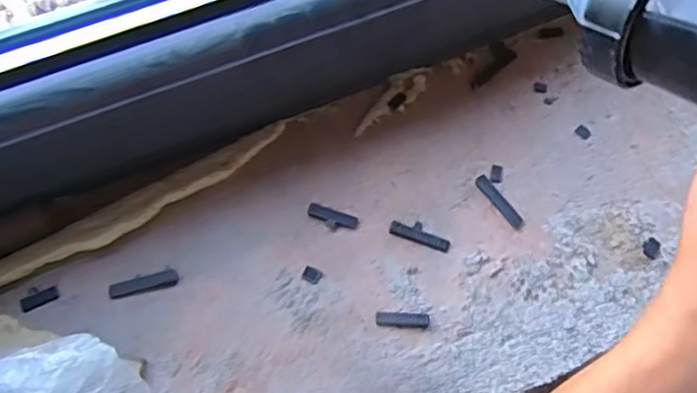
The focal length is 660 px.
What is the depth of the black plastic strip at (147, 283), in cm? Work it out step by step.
Edges: (108, 292), (178, 274)
Actual size ≈ 4.5 cm
Size in the image = sqrt((178 - 108)^2 + (292 - 274)^2) = 72 px
Depth = focal length * actual size / size in the image = 660 * 4.5 / 72 = 41.2 cm
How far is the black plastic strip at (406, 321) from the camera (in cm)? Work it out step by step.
Edges: (375, 318), (430, 321)
Actual size ≈ 3.4 cm
Size in the image = sqrt((430 - 375)^2 + (321 - 318)^2) = 55 px
Depth = focal length * actual size / size in the image = 660 * 3.4 / 55 = 40.8 cm
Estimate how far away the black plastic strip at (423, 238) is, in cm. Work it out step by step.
Edges: (391, 223), (450, 244)
Actual size ≈ 4.1 cm
Size in the image = sqrt((450 - 391)^2 + (244 - 223)^2) = 63 px
Depth = focal length * actual size / size in the image = 660 * 4.1 / 63 = 43.0 cm
